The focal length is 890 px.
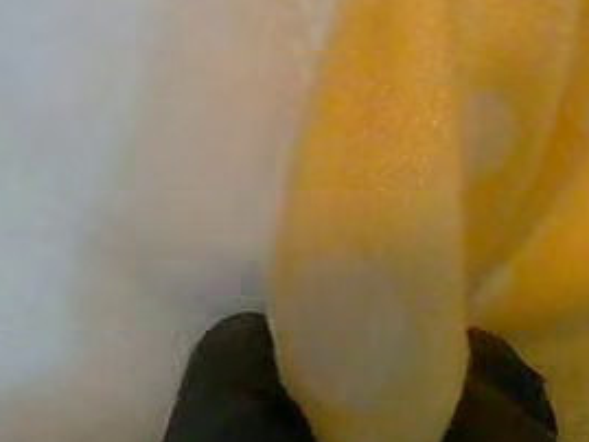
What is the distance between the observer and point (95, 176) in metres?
0.094

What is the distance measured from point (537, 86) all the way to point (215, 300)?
3.8 cm

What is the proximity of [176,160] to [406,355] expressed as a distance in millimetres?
38

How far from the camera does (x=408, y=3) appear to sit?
74 millimetres

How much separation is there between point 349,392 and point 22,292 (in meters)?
0.045

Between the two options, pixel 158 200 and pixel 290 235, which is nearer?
pixel 290 235

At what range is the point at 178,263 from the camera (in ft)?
0.305

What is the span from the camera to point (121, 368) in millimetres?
95

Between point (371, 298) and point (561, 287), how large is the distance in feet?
0.095

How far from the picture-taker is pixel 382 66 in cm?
7.2

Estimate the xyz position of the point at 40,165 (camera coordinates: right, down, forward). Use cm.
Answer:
(-2.7, -0.6, 9.5)

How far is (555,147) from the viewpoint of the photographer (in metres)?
0.084

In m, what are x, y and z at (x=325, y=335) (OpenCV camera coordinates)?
(0.002, 0.009, 0.065)

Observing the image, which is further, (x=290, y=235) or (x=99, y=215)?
(x=99, y=215)

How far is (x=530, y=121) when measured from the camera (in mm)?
81

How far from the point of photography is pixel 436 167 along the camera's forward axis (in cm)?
7.0

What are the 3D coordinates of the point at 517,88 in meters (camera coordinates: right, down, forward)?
(0.020, -0.012, 0.080)

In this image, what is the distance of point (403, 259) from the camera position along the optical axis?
0.219 ft

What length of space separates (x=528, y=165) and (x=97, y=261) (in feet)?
0.148
